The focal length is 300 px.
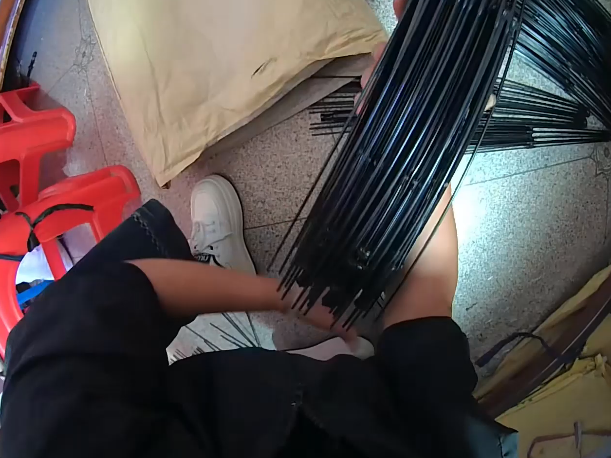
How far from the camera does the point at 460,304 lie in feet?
1.79

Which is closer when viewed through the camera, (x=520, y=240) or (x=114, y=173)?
(x=520, y=240)

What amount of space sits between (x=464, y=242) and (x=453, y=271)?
0.805ft

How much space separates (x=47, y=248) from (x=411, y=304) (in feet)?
3.16

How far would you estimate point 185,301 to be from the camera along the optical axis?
0.945 feet

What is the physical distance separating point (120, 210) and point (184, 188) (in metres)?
0.16

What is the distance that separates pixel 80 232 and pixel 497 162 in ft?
3.91

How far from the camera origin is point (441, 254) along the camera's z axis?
0.28m

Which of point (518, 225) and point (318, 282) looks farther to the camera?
point (518, 225)

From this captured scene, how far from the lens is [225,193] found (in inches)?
21.34

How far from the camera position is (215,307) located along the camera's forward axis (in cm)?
31.5

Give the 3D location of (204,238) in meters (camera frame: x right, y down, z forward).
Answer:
(-0.178, 0.018, 0.507)

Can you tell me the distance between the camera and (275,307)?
351mm

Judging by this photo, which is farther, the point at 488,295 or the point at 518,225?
the point at 488,295

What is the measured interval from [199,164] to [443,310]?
504 millimetres

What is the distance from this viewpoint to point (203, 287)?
30.1 centimetres

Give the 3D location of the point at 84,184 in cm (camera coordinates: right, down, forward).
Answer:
(-49.1, -9.1, 52.9)

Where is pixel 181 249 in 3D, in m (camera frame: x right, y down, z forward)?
(-0.186, 0.033, 0.423)

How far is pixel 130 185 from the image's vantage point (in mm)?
631

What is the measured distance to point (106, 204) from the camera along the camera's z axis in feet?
1.81

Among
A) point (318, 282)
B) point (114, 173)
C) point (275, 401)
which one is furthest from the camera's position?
point (114, 173)

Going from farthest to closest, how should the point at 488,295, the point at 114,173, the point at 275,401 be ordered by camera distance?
the point at 114,173
the point at 488,295
the point at 275,401

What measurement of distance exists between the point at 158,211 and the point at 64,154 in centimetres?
67.6
